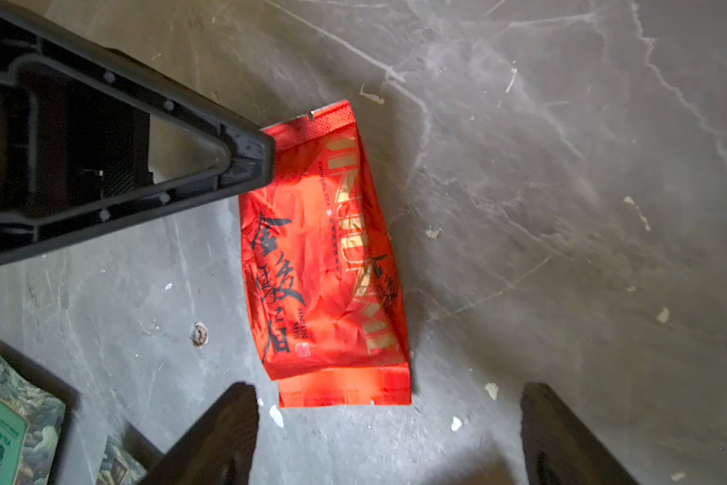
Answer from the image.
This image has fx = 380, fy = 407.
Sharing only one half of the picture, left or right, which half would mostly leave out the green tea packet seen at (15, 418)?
right
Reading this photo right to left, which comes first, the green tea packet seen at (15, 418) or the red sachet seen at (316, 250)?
the red sachet
